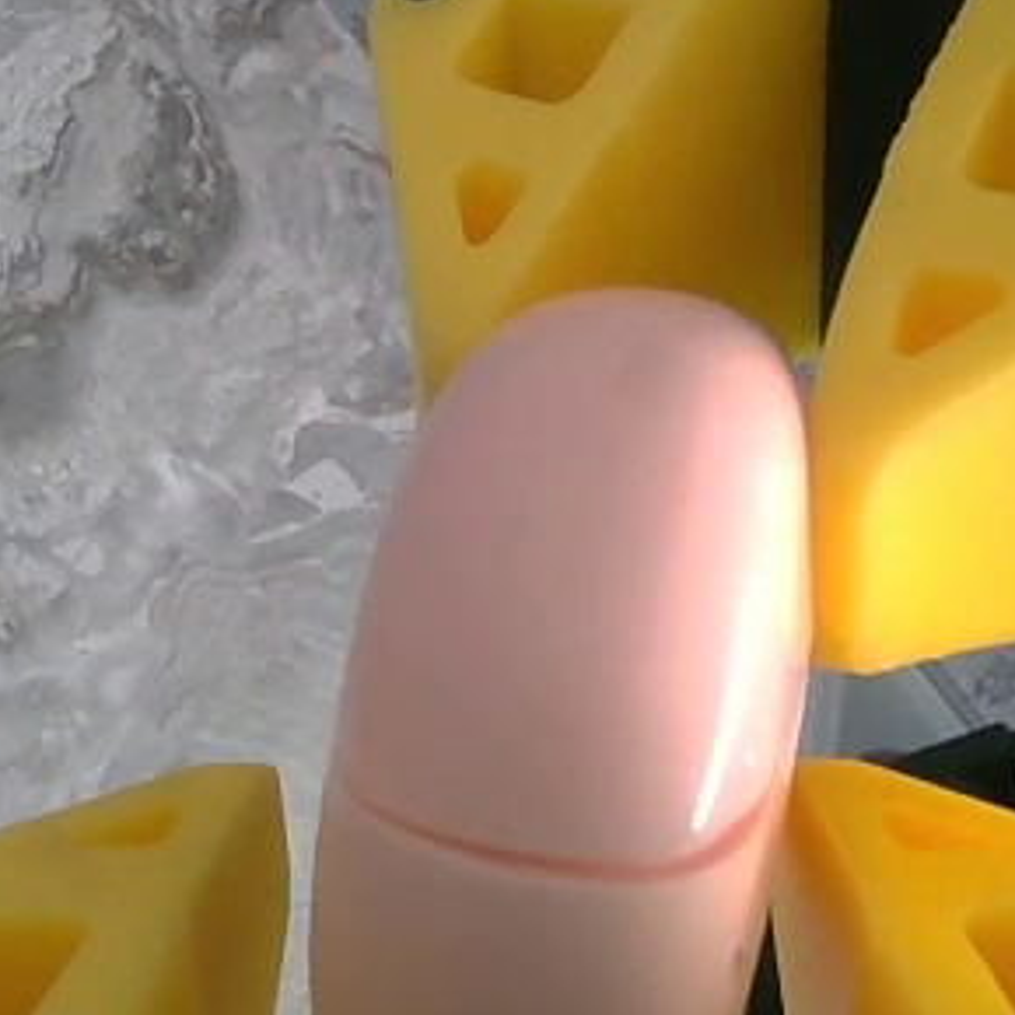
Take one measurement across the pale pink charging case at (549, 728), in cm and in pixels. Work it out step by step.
Physical size ≈ 2.3 cm
Edge pixels: (340, 695), (793, 768)
Size in pixels = √((793 - 340)² + (768 - 695)²) = 459 px
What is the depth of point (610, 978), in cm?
6.2
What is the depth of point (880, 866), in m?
0.071
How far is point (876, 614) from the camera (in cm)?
7.9
